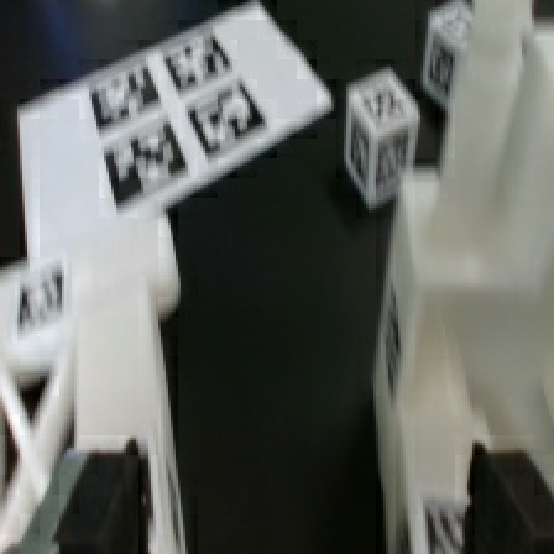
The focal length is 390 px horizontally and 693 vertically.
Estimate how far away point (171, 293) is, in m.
0.199
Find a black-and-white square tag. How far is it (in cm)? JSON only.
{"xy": [226, 117], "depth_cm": 29.0}
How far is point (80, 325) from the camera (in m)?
0.167
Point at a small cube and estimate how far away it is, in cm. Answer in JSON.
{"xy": [382, 117], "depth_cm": 22.6}
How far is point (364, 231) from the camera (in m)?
0.229
